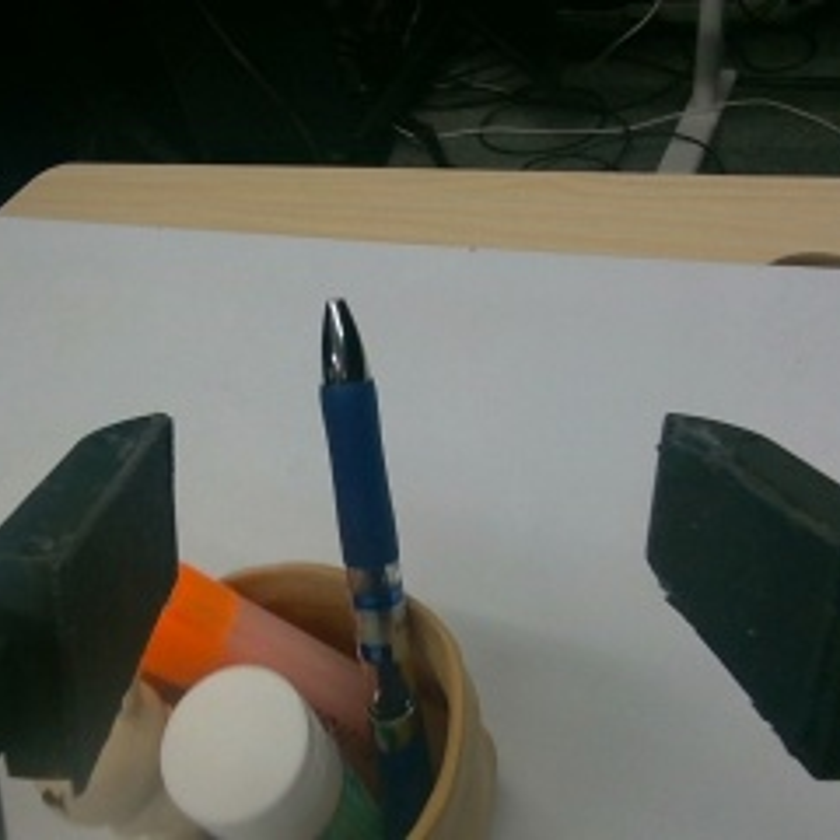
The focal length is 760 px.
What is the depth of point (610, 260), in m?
0.333
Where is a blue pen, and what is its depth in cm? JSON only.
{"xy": [393, 782], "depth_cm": 16.2}
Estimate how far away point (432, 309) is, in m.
0.342
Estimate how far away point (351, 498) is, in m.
0.143
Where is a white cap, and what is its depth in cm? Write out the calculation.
Pixel: (250, 761)
Edge pixels: (162, 752), (334, 752)
Apparent size = 334 - 162 = 172 px
Real size ≈ 2.8 cm
Depth = focal length × real size / apparent size = 760 × 2.8 / 172 = 12.4 cm
